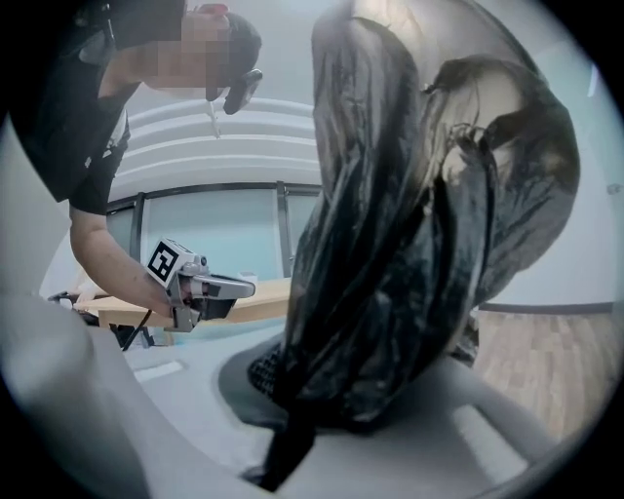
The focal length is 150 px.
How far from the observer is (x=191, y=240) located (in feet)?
4.363

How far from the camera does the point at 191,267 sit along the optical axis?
21.0cm

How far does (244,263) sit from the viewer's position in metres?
1.500

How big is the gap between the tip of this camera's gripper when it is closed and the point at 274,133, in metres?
1.563

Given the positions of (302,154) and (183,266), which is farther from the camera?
(302,154)

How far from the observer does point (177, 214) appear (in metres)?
1.290

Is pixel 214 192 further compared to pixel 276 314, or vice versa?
pixel 214 192

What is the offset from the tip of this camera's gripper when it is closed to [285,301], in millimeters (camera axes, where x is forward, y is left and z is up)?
(427, 99, -146)

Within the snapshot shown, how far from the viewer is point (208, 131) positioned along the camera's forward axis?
0.907 metres

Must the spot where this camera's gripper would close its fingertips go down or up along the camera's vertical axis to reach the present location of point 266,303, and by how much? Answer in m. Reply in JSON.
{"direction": "down", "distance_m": 0.149}

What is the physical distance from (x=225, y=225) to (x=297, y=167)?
3.320 feet

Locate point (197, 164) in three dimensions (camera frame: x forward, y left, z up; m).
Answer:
(1.109, 1.143, 0.842)

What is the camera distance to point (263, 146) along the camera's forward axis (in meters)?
1.262

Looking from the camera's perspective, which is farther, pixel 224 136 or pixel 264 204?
pixel 264 204

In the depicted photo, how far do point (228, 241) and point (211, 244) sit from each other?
19.8 cm

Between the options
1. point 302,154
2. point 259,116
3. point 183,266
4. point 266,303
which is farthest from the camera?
point 302,154

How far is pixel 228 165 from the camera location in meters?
1.214

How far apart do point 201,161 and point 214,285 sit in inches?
63.54

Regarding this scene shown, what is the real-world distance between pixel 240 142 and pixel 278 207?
782 mm

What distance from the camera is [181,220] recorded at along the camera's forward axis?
51.38 inches

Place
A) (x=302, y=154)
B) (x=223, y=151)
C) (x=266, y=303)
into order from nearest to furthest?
(x=266, y=303)
(x=223, y=151)
(x=302, y=154)

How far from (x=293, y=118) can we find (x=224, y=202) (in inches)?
44.61

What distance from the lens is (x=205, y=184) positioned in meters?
1.385

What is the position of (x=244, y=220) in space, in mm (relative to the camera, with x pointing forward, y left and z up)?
(1543, 771, 320)

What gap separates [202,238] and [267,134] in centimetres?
125.1

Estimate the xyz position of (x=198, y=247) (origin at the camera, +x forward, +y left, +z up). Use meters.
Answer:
(1.351, 1.236, 0.023)
